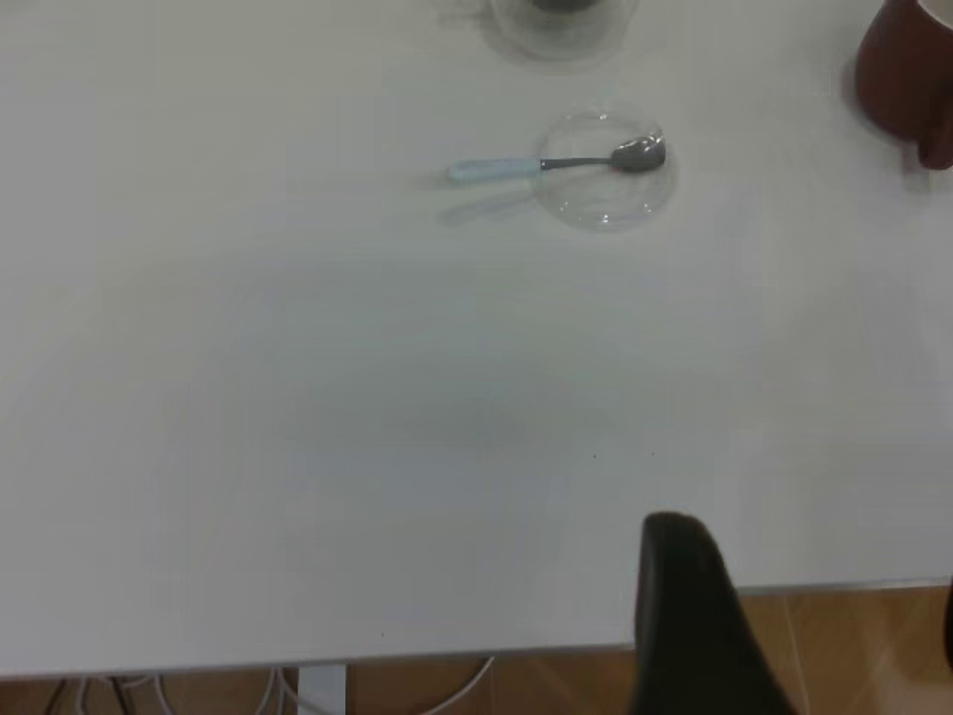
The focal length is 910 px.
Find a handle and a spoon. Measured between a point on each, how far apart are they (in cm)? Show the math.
Handle: pixel (465, 172), depth: about 56.0 cm
Spoon: pixel (641, 155), depth: about 56.1 cm
Difference across the image: about 10.8 cm
Depth difference = 56.1 - 56.0 = 0.1 cm
Total distance = sqrt(difference across the image^2 + depth difference^2) = sqrt(10.8^2 + 0.1^2) = 10.8 cm
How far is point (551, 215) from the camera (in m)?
0.549
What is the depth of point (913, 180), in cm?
55.7
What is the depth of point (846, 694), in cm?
119.9
